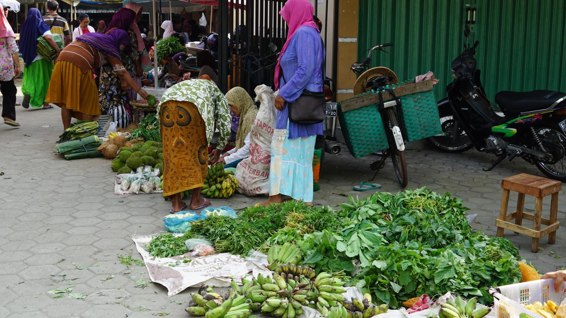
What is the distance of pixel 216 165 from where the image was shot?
6.28 metres

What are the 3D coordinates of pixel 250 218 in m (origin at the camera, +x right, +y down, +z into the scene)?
(-0.28, 0.52, 4.95)

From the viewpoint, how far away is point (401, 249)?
394cm

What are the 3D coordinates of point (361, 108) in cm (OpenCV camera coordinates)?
(90, -58, 648)

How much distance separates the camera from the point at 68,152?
7.78 meters

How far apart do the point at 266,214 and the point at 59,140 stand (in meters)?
4.47

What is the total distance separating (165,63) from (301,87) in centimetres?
631

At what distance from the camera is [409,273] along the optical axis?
3693 millimetres

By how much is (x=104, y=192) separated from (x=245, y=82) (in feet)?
8.45

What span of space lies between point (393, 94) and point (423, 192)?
1.97 metres

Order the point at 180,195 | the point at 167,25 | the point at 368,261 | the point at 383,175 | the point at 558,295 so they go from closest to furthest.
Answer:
the point at 558,295 < the point at 368,261 < the point at 180,195 < the point at 383,175 < the point at 167,25

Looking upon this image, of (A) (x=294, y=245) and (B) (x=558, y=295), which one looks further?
(A) (x=294, y=245)

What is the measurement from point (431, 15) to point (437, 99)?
1.28m

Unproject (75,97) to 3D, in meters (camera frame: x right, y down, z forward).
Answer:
(-2.99, -0.88, 8.19)

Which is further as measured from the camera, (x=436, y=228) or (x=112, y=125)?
(x=112, y=125)

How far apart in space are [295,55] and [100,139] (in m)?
3.97

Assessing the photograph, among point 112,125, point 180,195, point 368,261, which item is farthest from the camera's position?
point 112,125

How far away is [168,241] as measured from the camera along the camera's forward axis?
4.69 meters

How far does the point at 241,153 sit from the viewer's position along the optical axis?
22.6 ft

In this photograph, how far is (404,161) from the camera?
21.3 ft

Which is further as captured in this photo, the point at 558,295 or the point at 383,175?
the point at 383,175

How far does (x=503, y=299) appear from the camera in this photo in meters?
2.86

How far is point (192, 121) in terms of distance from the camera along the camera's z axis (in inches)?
209
